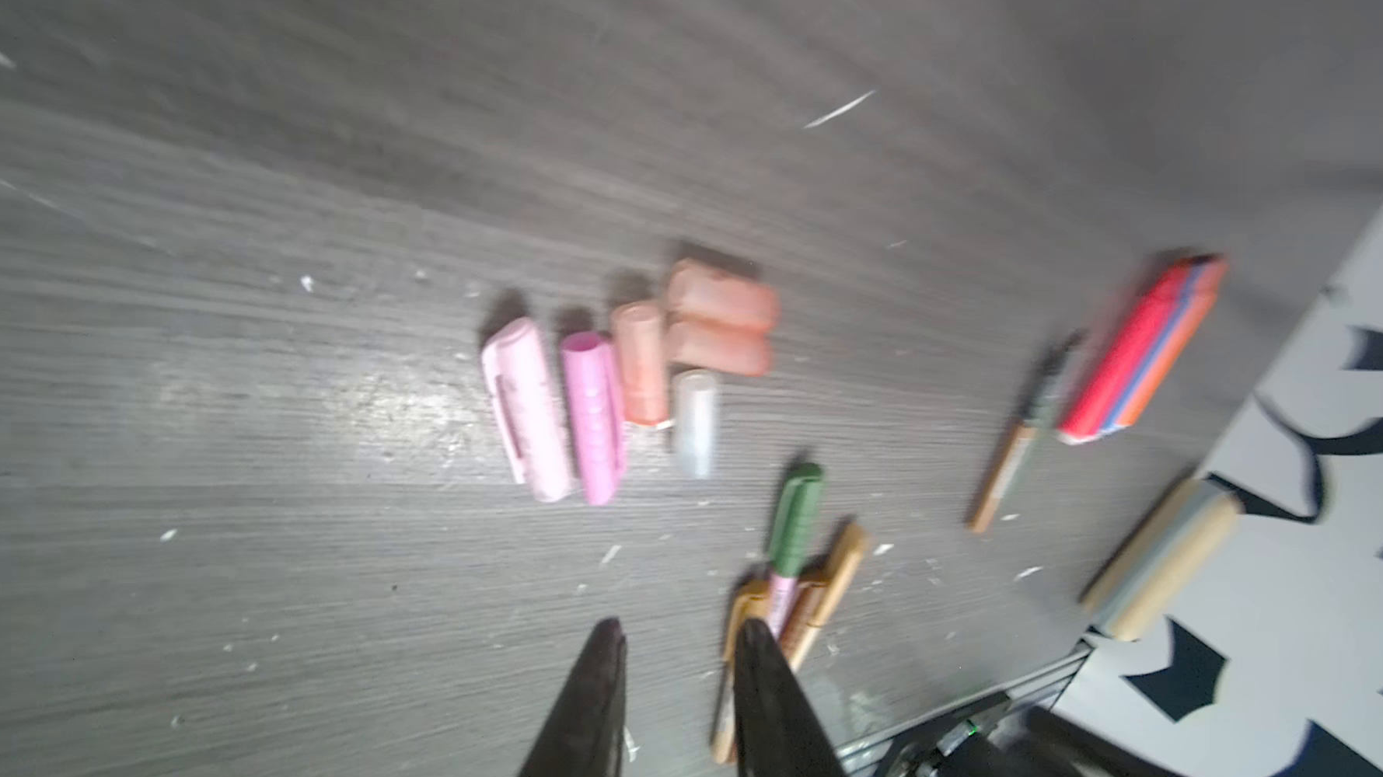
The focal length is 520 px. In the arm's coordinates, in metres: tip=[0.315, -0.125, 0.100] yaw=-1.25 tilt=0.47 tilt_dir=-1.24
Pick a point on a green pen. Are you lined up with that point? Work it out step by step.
Green pen: at (800, 498)
Where the gripper would land: (551, 423)
Offset right in the picture ≈ 0.107 m
Offset up in the picture ≈ -0.071 m
Picture right, in the arm's axes = (cos(yaw), sin(yaw)) = (cos(-1.25), sin(-1.25)) = (0.315, -0.949)
Picture up, in the arm's axes = (-sin(yaw), cos(yaw)) = (0.949, 0.315)
Move = offset right * picture right + offset up * picture up = 0.107 * (0.315, -0.949) + (-0.071) * (0.949, 0.315) = (-0.034, -0.124) m
Target = tip + move = (0.315, -0.125) + (-0.034, -0.124) = (0.281, -0.249) m
Length of the move = sqrt((-0.034)^2 + (-0.124)^2) = 0.129 m
Lined up (within 0.02 m)? 0.129 >= 0.02, so no
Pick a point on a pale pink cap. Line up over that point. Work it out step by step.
Pale pink cap: at (515, 368)
Where the gripper would land: (551, 423)
Offset right in the picture ≈ -0.009 m
Offset up in the picture ≈ 0.019 m
Picture right, in the arm's axes = (cos(yaw), sin(yaw)) = (cos(-1.25), sin(-1.25)) = (0.315, -0.949)
Picture up, in the arm's axes = (-sin(yaw), cos(yaw)) = (0.949, 0.315)
Move = offset right * picture right + offset up * picture up = -0.009 * (0.315, -0.949) + 0.019 * (0.949, 0.315) = (0.015, 0.015) m
Target = tip + move = (0.315, -0.125) + (0.015, 0.015) = (0.330, -0.110) m
Length of the move = sqrt(0.015^2 + 0.015^2) = 0.021 m
Lined up before moving (within 0.02 m)? 0.021 >= 0.02, so no
